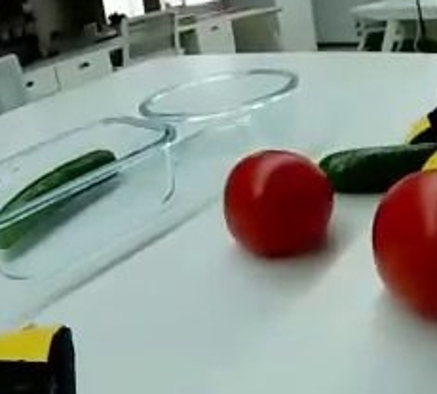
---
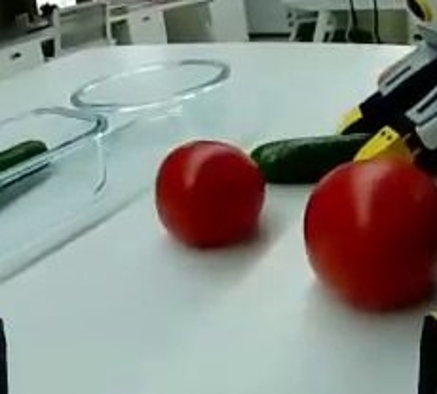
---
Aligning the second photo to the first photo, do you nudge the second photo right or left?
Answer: right
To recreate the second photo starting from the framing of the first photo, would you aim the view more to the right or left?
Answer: right
